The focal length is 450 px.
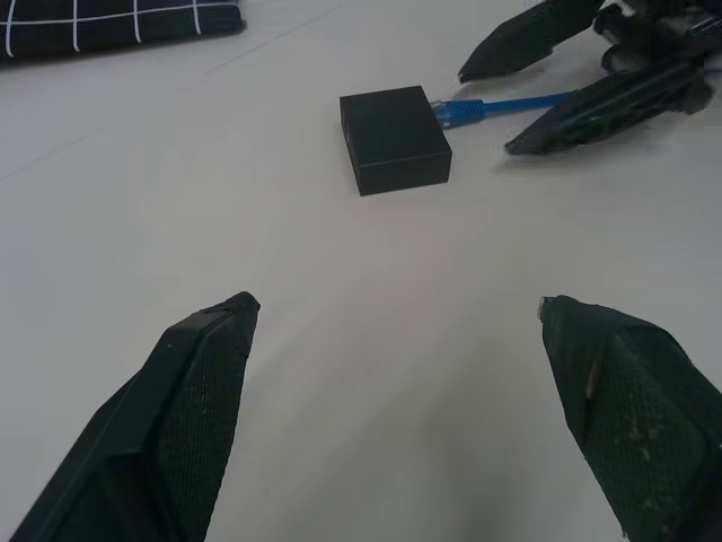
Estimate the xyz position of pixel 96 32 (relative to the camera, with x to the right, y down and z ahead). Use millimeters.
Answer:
(-171, -156, 286)

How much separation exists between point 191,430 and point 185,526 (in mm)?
13

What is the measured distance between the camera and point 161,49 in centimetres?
29.4

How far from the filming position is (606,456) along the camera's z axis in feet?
0.241

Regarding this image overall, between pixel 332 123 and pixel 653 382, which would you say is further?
pixel 332 123

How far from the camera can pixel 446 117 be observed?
227 mm

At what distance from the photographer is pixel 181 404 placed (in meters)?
0.064

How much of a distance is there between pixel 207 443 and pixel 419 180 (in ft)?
0.535

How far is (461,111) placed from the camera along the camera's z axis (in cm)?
22.8

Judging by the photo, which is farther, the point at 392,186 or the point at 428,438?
the point at 392,186

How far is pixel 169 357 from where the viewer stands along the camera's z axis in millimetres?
70

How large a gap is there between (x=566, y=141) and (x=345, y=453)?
0.519 ft

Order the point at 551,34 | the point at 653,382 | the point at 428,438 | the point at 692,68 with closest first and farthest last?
the point at 653,382 → the point at 428,438 → the point at 692,68 → the point at 551,34

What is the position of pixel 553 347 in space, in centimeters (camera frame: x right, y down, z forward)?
(4.0, 1.5, 9.2)

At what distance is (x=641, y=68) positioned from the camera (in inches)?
7.42

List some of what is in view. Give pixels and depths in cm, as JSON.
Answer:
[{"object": "box", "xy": [394, 140], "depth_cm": 20.4}]

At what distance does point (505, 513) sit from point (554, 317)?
6.2 centimetres

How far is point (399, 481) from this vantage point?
0.136 meters
